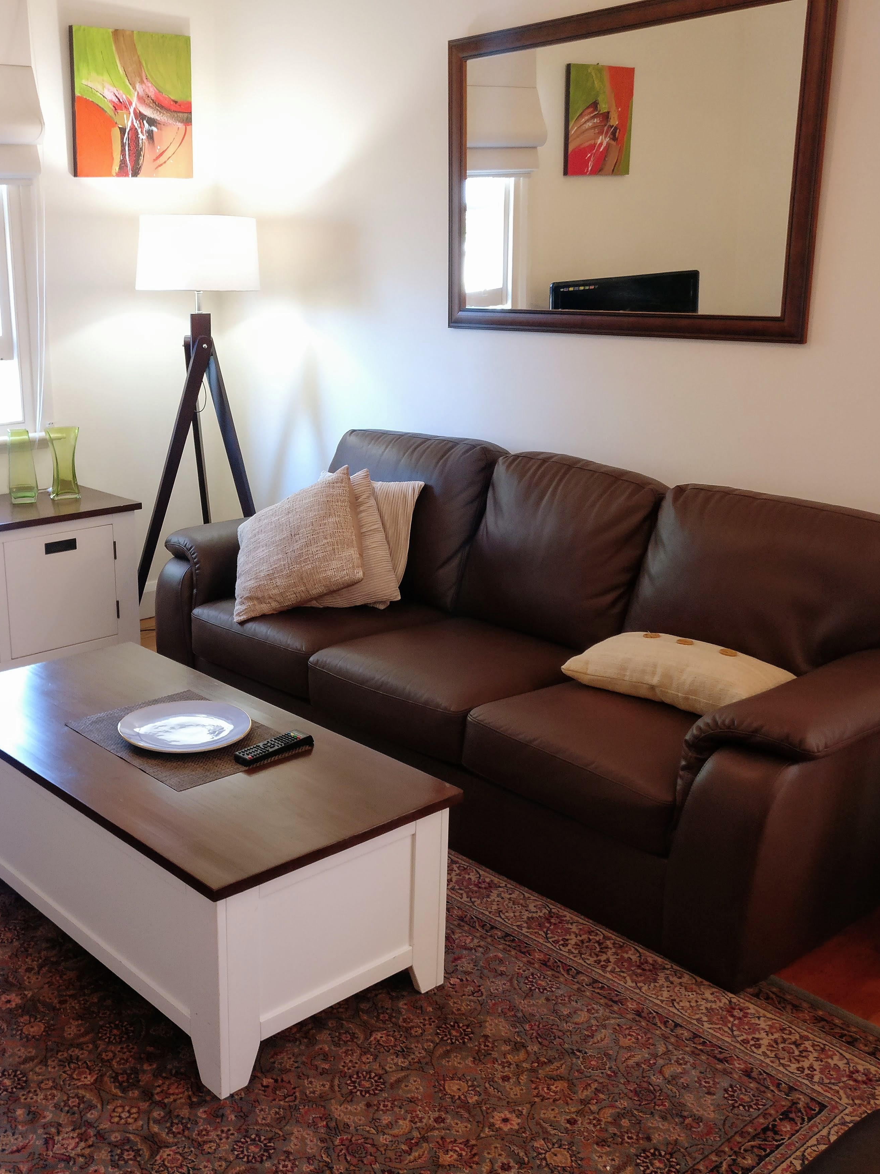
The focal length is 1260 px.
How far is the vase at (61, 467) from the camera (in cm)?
448.4
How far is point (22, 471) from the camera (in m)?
4.381
